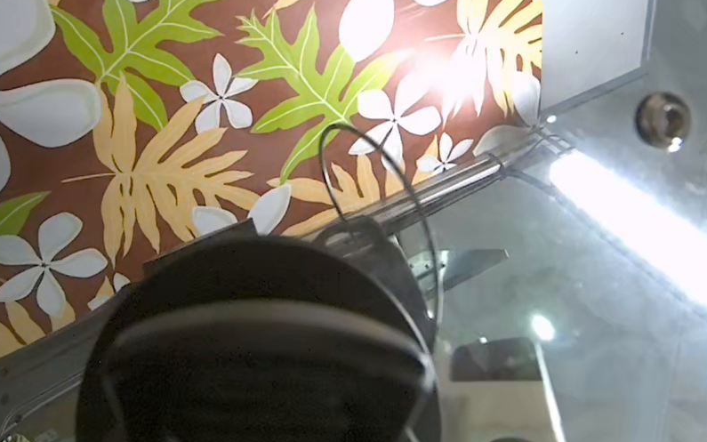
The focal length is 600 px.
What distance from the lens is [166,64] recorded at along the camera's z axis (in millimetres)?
665

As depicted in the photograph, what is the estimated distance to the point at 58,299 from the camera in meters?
0.773

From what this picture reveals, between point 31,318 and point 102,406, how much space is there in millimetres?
791

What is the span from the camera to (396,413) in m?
0.086

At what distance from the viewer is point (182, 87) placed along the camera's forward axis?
0.690 m

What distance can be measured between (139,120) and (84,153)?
7.5 centimetres

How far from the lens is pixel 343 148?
84.3cm

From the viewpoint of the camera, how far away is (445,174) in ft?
3.143

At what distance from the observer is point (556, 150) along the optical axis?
942mm

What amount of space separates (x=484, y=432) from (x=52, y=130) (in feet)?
1.984

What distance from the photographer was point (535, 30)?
0.885 m

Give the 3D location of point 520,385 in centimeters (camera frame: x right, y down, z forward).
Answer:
(5.2, 4.7, 22.1)

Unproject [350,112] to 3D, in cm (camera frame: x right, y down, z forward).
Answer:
(-0.7, -14.2, 81.6)

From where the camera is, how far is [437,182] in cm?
95.5

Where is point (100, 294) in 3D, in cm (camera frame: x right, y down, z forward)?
(-34.2, 9.0, 79.5)

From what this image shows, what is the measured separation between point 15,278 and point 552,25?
81.1 centimetres

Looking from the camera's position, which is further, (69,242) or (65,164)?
(69,242)

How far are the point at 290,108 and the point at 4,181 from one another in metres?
0.360

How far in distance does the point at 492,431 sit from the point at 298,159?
63.2cm
